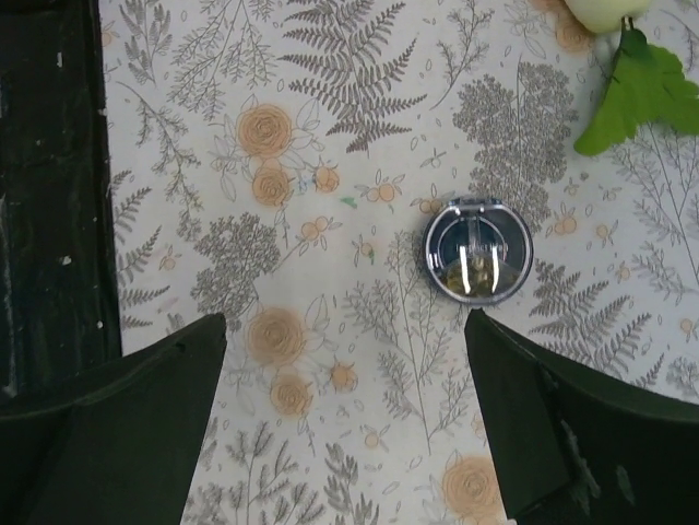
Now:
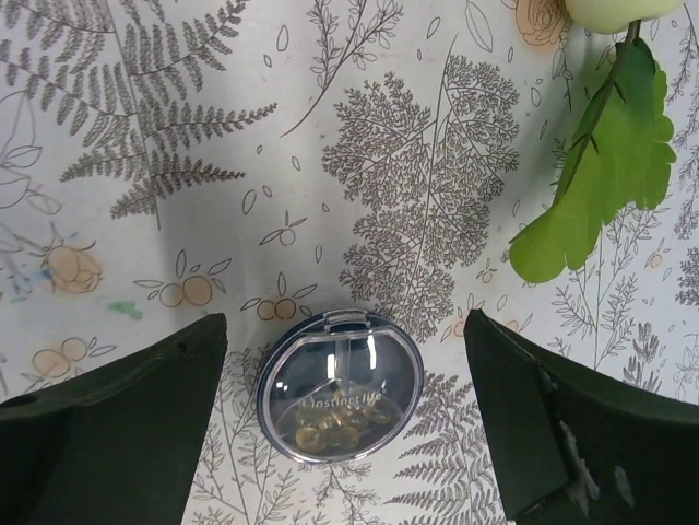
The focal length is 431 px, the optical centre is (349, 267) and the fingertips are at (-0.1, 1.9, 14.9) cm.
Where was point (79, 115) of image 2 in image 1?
[336, 106]
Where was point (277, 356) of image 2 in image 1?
[432, 222]
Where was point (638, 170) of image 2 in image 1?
[653, 90]
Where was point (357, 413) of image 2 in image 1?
[488, 272]
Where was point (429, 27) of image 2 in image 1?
[505, 51]
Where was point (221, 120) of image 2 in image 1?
[399, 104]
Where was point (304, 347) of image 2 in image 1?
[448, 216]
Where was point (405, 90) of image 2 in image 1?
[496, 82]
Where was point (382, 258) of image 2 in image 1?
[495, 176]
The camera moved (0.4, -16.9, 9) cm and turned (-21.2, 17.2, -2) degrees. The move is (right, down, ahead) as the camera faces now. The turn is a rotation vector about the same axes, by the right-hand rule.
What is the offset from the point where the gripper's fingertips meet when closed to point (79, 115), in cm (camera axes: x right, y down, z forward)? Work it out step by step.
Same point in image 1: (336, 106)
Lens distortion: small
Without the rotation = (336, 106) rotated by (21.2, -17.2, 2) degrees = (189, -141)
Parallax in y = -141 - 115 = -256 px
Pixels from centre = -141 - 267 = -408 px
Depth = (focal length * move down - pixels from centre * move ahead) / parallax = (431 * (-16.9) - (-408) * 9) / (-256) = (-7283.9 - (-3672)) / (-256) = -3611.9 / (-256) = 14.1 cm
Right of the camera ~ -9.0 cm
Down from the camera ~ -5.0 cm
From the fingertips = (right, down, depth) - fingertips = (-9.0, -5.0, 14.1) - (-0.1, 1.9, 14.9) = (-8.9, -6.9, -0.8) cm
Between the fingers? no
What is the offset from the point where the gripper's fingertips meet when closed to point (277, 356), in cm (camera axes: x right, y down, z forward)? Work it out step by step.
Same point in image 1: (432, 222)
Lens distortion: small
Without the rotation = (432, 222) rotated by (21.2, -17.2, 2) degrees = (307, 48)
Parallax in y = 48 - 356 = -308 px
Pixels from centre = 48 - 267 = -219 px
Depth = (focal length * move down - pixels from centre * move ahead) / parallax = (431 * (-16.9) - (-219) * 9) / (-308) = (-7283.9 - (-1971)) / (-308) = -5312.9 / (-308) = 17.2 cm
Right of the camera = (x - centre x) * depth / focal length = (277 - 349) * 17.2 / 431 = -2.9 cm
Down from the camera = (y - centre y) * depth / focal length = (356 - 267) * 17.2 / 431 = 3.6 cm
From the fingertips = (right, down, depth) - fingertips = (-2.9, 3.6, 17.2) - (-0.1, 1.9, 14.9) = (-2.8, 1.7, 2.3) cm
Between the fingers? no
